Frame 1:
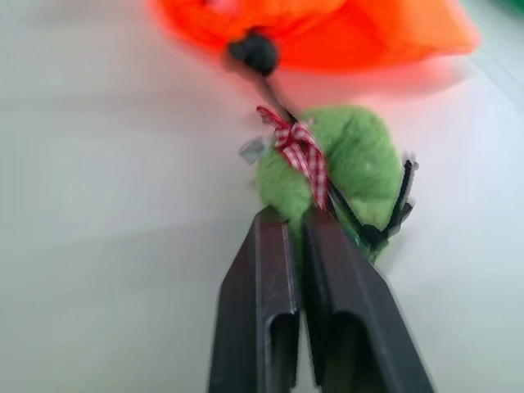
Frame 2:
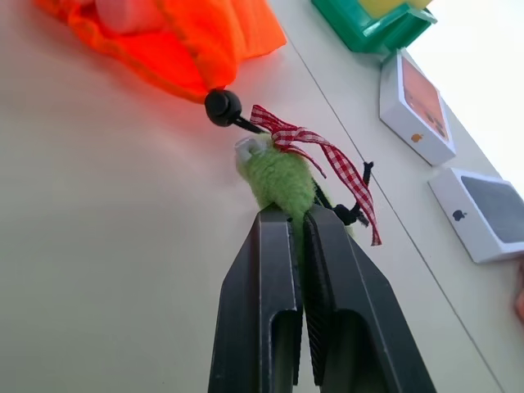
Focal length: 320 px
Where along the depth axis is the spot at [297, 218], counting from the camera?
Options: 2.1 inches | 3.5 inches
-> 3.5 inches
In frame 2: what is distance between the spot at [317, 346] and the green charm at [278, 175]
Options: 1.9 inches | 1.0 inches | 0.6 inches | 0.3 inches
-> 1.9 inches
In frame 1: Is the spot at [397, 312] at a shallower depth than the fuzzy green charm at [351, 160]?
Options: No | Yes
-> Yes
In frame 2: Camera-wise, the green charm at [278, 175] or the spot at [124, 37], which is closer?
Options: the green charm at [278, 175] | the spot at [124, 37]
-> the green charm at [278, 175]
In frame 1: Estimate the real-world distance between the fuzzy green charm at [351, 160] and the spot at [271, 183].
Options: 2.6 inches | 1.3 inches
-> 1.3 inches
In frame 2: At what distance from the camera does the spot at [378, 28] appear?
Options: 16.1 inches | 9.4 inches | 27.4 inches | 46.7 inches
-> 16.1 inches
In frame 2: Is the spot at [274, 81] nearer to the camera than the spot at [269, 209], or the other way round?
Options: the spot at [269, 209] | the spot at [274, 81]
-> the spot at [269, 209]
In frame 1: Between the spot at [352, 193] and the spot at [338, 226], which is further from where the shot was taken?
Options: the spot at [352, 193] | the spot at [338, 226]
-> the spot at [352, 193]
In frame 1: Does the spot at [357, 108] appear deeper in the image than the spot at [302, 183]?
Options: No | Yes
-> Yes
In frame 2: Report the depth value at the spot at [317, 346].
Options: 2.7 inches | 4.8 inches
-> 2.7 inches
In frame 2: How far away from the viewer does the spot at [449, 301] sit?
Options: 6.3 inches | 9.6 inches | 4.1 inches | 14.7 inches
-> 9.6 inches
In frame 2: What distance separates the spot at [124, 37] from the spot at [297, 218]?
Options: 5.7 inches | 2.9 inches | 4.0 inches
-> 5.7 inches
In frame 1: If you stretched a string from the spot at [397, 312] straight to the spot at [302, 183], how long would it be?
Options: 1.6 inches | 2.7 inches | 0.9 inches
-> 1.6 inches
